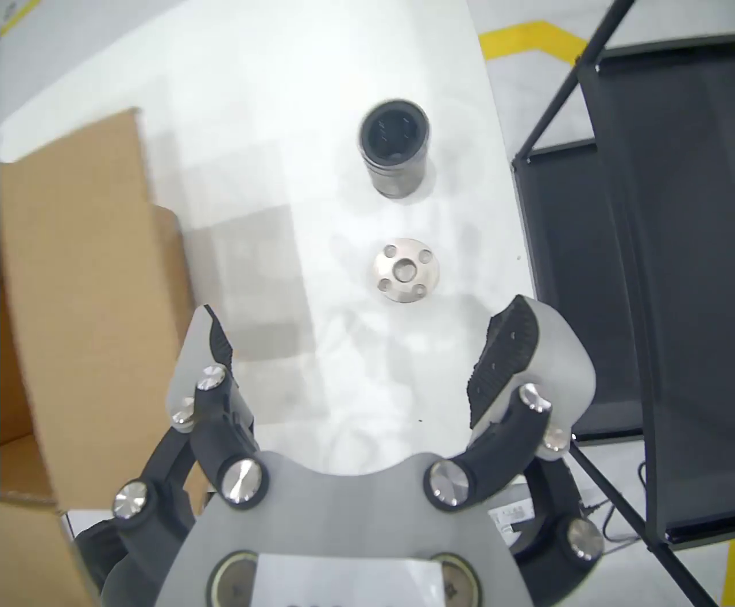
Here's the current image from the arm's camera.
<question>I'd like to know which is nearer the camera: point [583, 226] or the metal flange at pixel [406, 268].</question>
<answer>the metal flange at pixel [406, 268]</answer>
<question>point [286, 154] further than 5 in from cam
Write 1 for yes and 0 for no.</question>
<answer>1</answer>
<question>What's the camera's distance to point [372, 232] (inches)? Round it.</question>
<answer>10 in</answer>
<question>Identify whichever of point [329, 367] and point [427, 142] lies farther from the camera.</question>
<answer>point [329, 367]</answer>
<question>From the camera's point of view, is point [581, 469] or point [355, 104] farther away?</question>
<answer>point [581, 469]</answer>
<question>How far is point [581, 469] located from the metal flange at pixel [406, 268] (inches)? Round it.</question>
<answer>38 in</answer>
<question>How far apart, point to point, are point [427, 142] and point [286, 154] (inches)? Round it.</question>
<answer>6 in</answer>
